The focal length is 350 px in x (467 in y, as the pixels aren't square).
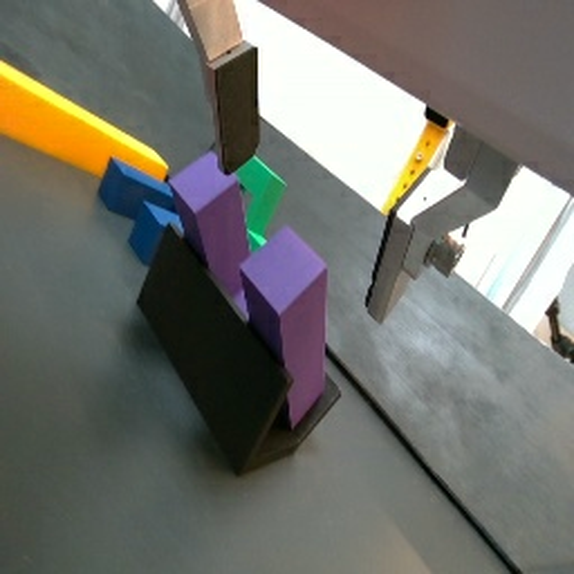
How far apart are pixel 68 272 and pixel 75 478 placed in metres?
0.121

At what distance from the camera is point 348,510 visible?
0.221m

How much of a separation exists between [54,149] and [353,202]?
38.4 centimetres

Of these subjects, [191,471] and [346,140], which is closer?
[191,471]

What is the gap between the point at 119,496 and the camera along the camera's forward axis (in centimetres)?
13.4

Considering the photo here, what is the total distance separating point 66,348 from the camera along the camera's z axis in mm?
171

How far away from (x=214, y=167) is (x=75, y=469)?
0.440 ft

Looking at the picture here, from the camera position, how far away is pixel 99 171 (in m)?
0.369

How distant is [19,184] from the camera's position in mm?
256

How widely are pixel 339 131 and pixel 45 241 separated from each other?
0.595m

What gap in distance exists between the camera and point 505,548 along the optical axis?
1.007 feet

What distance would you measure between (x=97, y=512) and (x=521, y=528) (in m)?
0.356

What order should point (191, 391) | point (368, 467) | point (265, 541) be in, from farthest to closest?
point (368, 467)
point (191, 391)
point (265, 541)

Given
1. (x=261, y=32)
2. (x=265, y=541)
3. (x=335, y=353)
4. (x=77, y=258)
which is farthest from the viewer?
(x=261, y=32)

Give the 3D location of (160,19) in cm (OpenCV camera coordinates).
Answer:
(-18.5, -31.4, 53.7)

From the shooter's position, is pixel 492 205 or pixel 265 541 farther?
pixel 265 541

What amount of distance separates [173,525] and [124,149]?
1.067 ft

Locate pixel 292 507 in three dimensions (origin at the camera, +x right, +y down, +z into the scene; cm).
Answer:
(0.7, 8.9, 19.1)

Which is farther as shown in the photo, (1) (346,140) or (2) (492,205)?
(1) (346,140)

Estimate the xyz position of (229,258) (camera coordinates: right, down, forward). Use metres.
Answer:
(-0.032, -0.015, 0.224)

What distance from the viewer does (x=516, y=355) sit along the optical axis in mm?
403

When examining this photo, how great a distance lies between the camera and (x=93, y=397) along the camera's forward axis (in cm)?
16.0

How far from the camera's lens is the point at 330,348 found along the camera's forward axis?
416mm
